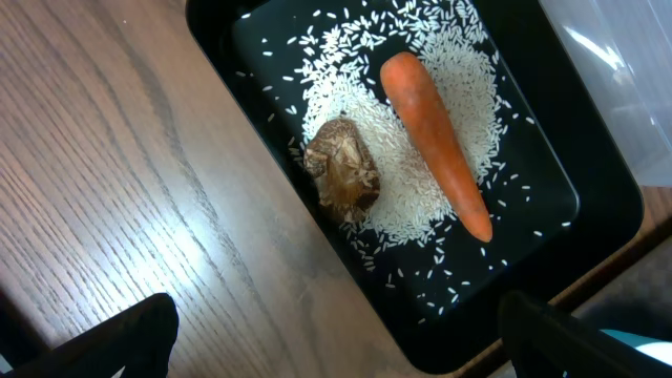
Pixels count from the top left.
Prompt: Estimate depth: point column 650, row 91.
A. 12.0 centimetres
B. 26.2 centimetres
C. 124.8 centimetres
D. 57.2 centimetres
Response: B

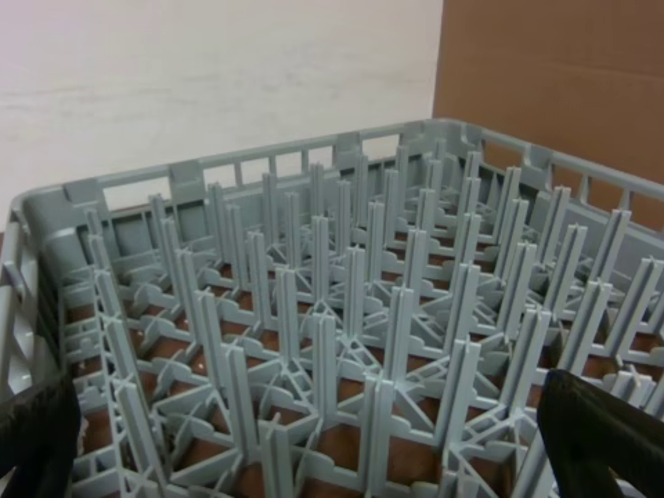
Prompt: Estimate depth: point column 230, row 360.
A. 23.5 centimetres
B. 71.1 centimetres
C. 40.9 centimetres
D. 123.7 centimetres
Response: A

